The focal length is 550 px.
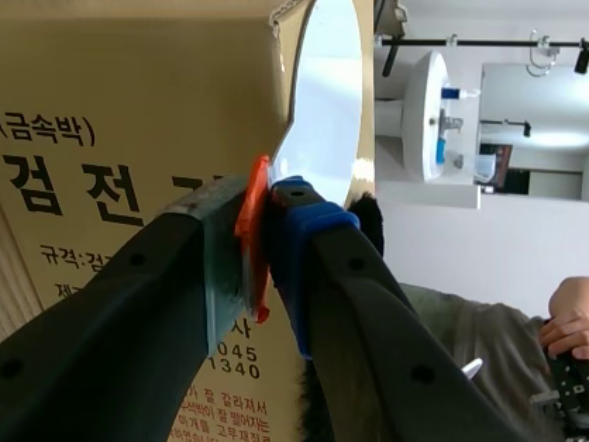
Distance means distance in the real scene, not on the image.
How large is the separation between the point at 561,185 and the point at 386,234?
863 millimetres

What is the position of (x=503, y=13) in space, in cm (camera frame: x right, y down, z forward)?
(92.2, -91.5, 232.6)

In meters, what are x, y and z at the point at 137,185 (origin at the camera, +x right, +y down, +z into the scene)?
(-0.042, -0.010, 0.147)

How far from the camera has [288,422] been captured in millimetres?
184

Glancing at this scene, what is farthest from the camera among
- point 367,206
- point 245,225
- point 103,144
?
point 367,206

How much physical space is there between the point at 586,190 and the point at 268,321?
276.6 cm

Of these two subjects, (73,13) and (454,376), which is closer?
(454,376)

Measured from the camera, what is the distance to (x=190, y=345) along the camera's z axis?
0.092 m

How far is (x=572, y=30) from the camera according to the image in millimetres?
2304

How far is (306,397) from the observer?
0.170m

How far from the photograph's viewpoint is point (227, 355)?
0.176m

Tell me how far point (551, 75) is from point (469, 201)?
2.473 feet

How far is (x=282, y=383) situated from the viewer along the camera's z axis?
17.3 cm

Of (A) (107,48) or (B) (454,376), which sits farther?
(A) (107,48)

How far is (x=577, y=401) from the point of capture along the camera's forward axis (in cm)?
68.3

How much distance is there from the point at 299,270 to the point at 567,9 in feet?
8.418

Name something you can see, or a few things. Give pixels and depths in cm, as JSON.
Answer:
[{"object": "paddle", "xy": [327, 100], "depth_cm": 14.8}, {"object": "box", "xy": [123, 142], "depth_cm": 14.0}]

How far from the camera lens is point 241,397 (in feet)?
0.608
